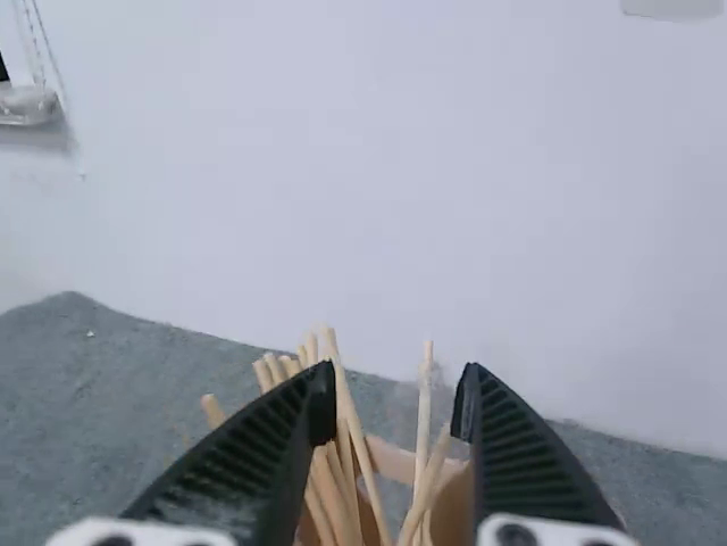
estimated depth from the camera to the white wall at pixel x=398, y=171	42 centimeters
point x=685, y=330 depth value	39 centimeters
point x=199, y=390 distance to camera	49 centimeters
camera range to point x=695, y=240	35 centimeters
